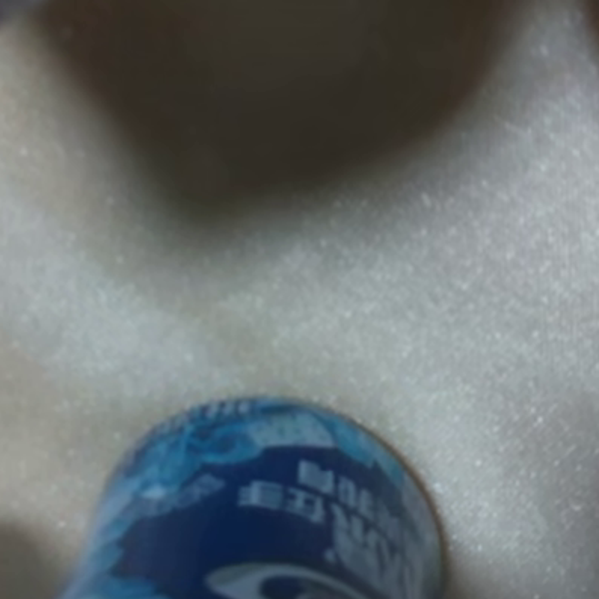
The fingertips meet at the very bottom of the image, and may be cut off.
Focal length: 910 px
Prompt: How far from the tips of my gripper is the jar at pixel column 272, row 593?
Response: ~3.3 cm

